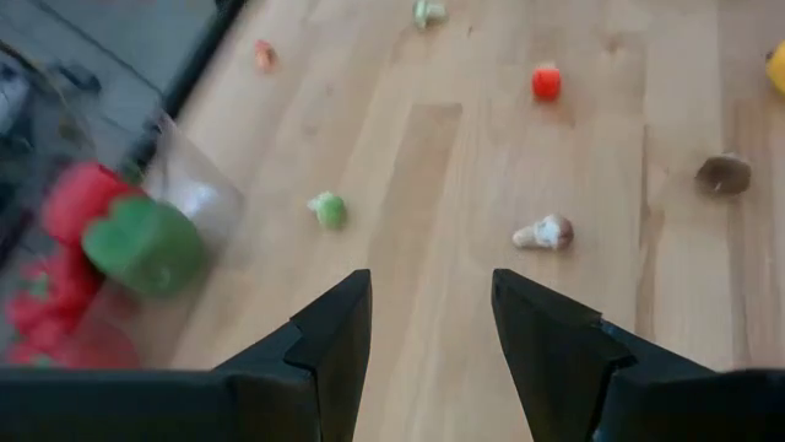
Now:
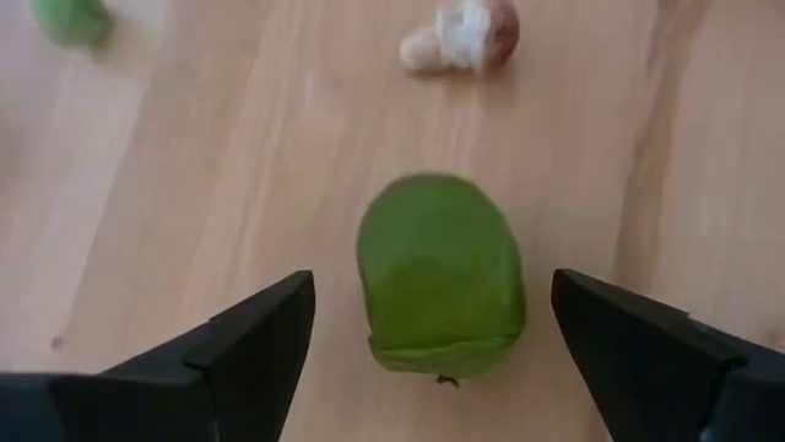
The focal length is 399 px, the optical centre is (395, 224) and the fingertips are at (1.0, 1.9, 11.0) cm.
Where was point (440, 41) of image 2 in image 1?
[536, 235]
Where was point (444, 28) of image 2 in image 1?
[537, 230]
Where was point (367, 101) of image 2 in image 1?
[496, 261]
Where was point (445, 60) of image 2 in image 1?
[538, 243]
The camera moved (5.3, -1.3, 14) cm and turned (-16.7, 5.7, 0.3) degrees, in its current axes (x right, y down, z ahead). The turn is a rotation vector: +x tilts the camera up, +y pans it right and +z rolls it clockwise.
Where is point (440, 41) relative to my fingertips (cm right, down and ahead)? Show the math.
Match in image 1: (536, 235)
Lens distortion: small
With the camera's turn undone = (536, 235) rotated by (16.7, -5.7, -0.3) degrees = (496, 117)
Shift in y = 117 − 41 = 76 px
Pixels from centre = 117 − 224 = -107 px
Depth = (focal length × move down − pixels from centre × move ahead) ÷ shift = (399 × (-1.3) − (-107) × 14) ÷ 76 = (-518.7 − (-1498)) ÷ 76 = 979.3 ÷ 76 = 12.9 cm
Right of the camera = (x − centre x) × depth ÷ focal length = (440 − 395) × 12.9 ÷ 399 = 1.5 cm
Down from the camera = (y − centre y) × depth ÷ focal length = (41 − 224) × 12.9 ÷ 399 = -5.9 cm
Offset = (right, down, depth) − fingertips = (1.5, -5.9, 12.9) − (1.0, 1.9, 11.0) = (0.5, -7.8, 1.9) cm
Would closing now pinch that exact spot? no
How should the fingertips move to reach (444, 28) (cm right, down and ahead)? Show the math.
Match in image 1: (537, 230)
Lens distortion: small
With the camera's turn undone = (537, 230) rotated by (16.7, -5.7, -0.3) degrees = (498, 112)
Shift in y = 112 − 28 = 84 px
Pixels from centre = 112 − 224 = -112 px
Depth = (focal length × move down − pixels from centre × move ahead) ÷ shift = (399 × (-1.3) − (-112) × 14) ÷ 84 = (-518.7 − (-1568)) ÷ 84 = 1049.3 ÷ 84 = 12.5 cm
Right of the camera = (x − centre x) × depth ÷ focal length = (444 − 395) × 12.5 ÷ 399 = 1.5 cm
Down from the camera = (y − centre y) × depth ÷ focal length = (28 − 224) × 12.5 ÷ 399 = -6.1 cm
Offset = (right, down, depth) − fingertips = (1.5, -6.1, 12.5) − (1.0, 1.9, 11.0) = (0.5, -8.0, 1.5) cm
Would closing now pinch that exact spot? no
